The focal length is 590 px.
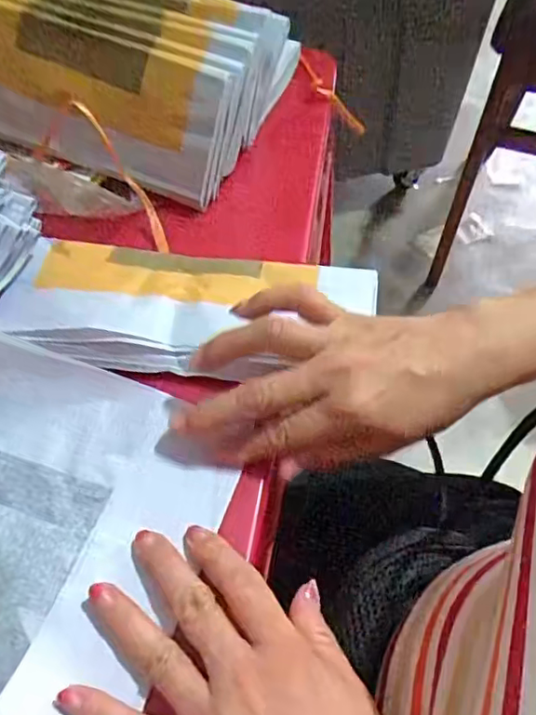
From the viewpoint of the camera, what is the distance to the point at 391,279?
44.42 inches

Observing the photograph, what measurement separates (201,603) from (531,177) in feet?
3.980

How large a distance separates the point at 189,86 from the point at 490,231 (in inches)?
36.63

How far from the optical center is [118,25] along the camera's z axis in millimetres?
439

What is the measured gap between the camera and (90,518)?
31.1cm

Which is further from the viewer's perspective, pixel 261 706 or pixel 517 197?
pixel 517 197

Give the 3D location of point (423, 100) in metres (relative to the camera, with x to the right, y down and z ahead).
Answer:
(0.285, -0.468, 1.105)

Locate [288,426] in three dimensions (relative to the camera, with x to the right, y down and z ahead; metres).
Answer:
(0.011, 0.037, 0.308)

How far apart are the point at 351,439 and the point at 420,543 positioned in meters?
0.078

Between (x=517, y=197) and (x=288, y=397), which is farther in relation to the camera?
(x=517, y=197)

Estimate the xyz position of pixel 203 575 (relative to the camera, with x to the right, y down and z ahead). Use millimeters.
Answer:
(-32, 107, 283)

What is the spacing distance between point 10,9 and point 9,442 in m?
0.320

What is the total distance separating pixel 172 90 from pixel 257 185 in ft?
0.443

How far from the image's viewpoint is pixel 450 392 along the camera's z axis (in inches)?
11.88

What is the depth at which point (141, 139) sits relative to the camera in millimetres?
437

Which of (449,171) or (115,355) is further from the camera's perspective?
(449,171)

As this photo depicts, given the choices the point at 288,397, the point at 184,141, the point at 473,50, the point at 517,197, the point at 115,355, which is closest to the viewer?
the point at 288,397

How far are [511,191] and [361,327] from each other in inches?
42.03

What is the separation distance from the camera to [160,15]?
450mm

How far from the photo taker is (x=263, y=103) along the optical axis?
503 millimetres

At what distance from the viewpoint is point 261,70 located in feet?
1.512

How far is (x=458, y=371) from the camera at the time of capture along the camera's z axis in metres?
0.304

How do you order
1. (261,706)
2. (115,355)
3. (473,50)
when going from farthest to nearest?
(473,50) → (115,355) → (261,706)
